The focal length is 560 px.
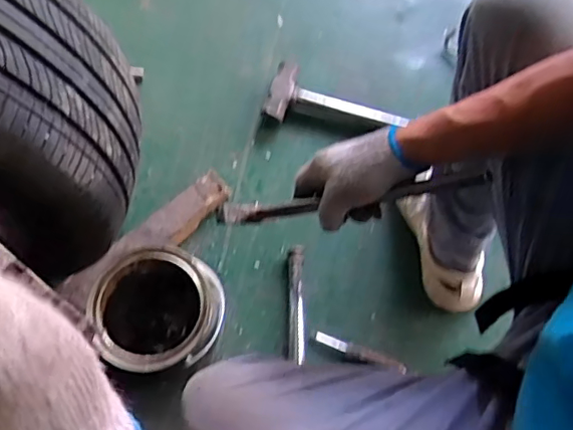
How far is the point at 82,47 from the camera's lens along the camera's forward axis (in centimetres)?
53.9

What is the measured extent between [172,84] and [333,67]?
30.9 centimetres

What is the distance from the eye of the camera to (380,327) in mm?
869

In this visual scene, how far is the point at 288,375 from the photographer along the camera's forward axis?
2.015 feet

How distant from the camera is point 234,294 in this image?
35.20 inches

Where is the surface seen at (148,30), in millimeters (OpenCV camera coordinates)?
(-268, -357, 1093)

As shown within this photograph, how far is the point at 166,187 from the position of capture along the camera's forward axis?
3.168 feet

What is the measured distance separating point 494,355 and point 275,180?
51.9 cm

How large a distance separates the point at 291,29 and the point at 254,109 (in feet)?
0.567

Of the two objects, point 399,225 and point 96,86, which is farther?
point 399,225

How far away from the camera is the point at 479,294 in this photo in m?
0.846

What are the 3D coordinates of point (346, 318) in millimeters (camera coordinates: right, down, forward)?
(93, 161, 875)

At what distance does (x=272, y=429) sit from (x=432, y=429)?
152 mm

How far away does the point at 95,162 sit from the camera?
56.2 centimetres

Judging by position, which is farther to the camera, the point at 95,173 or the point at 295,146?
the point at 295,146

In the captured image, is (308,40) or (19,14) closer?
(19,14)

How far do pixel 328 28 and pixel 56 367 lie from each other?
3.345 feet

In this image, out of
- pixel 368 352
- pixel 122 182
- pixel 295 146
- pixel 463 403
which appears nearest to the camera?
pixel 463 403

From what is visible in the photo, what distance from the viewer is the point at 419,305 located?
88.4 centimetres

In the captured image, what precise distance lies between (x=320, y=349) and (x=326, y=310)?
0.060 metres

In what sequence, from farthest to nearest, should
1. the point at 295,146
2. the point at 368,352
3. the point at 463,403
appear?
the point at 295,146 > the point at 368,352 > the point at 463,403

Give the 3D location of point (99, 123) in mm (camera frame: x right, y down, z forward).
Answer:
(-186, -91, 562)

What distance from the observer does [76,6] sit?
0.534 m
